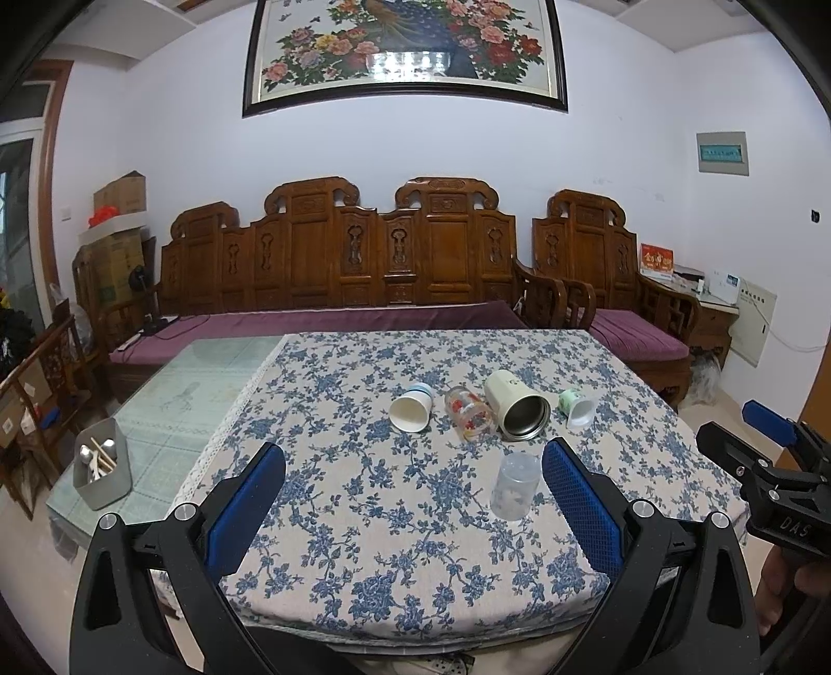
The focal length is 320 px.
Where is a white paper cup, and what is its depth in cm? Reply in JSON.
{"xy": [411, 408], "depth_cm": 54.3}
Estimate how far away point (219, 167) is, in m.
1.366
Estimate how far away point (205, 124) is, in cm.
123.4
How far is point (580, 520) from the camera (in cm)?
7.7
